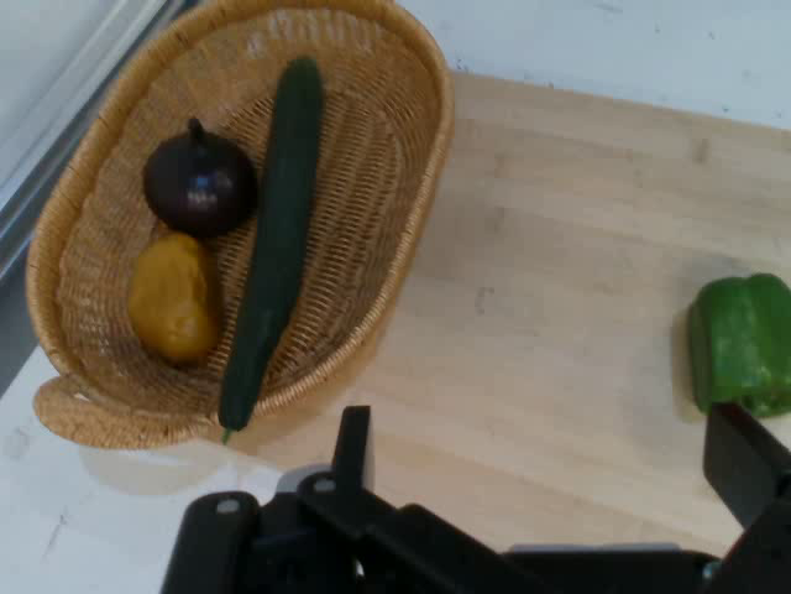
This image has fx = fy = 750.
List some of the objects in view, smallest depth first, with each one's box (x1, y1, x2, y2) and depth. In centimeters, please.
- green bell pepper: [688, 273, 791, 417], 44.7 cm
- green cucumber: [219, 58, 324, 441], 48.7 cm
- wooden cutting board: [232, 75, 791, 554], 50.7 cm
- yellow potato: [127, 233, 221, 364], 50.9 cm
- brown wicker basket: [27, 0, 454, 448], 60.9 cm

